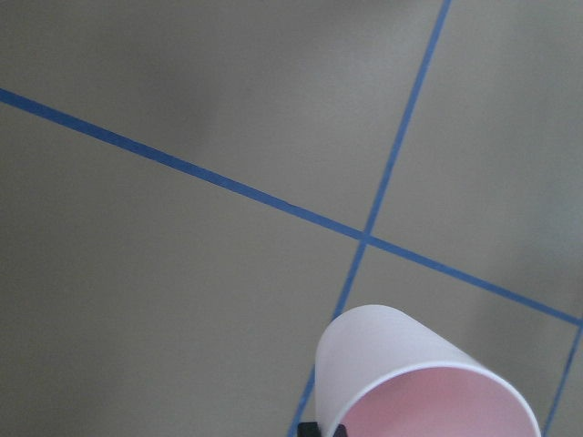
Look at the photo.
- Camera-wise, the spot at (16, 384) or the spot at (576, 90), which is closer?
- The spot at (16, 384)
- Camera-wise, the spot at (431, 149) or the spot at (215, 112), which is closer?
- The spot at (215, 112)
- Could you work out the distance between the spot at (355, 288) and the spot at (215, 112)?
- ~23.3 centimetres
- does the spot at (407, 143) sit further than 99 centimetres away from the lens
Yes or no?
- No
- Now find how far the spot at (16, 384) is from the spot at (342, 106).
- ~38.7 centimetres
- Find the depth of the spot at (355, 288).
- ~46.0 centimetres
